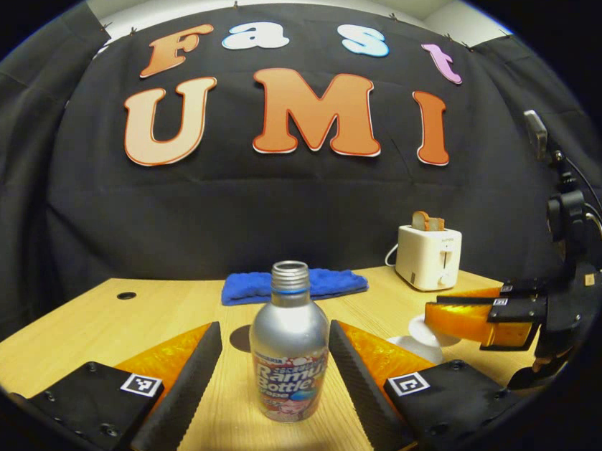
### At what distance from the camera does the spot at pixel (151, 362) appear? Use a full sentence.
Measured from the camera, the spot at pixel (151, 362) is 75 mm away.

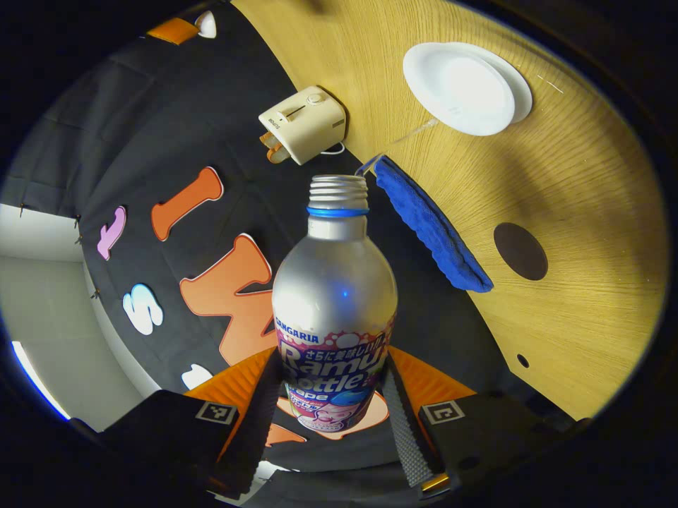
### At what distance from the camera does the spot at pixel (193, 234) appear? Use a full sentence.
Measured from the camera, the spot at pixel (193, 234) is 537 mm away.

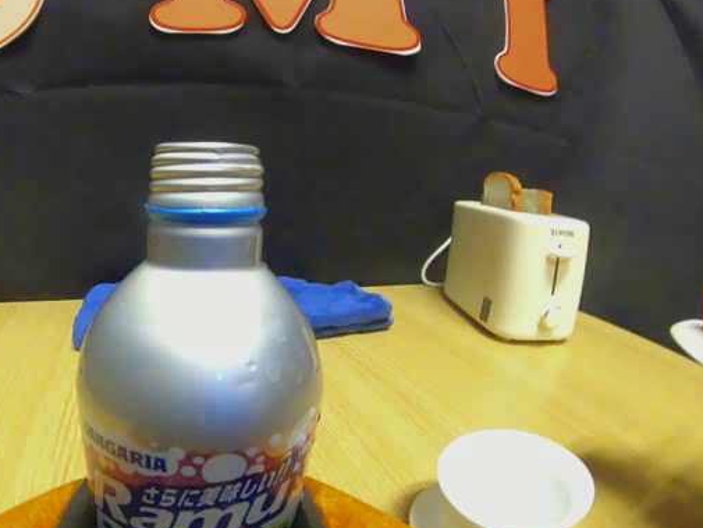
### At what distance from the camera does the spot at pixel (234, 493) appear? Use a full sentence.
Measured from the camera, the spot at pixel (234, 493) is 83 mm away.

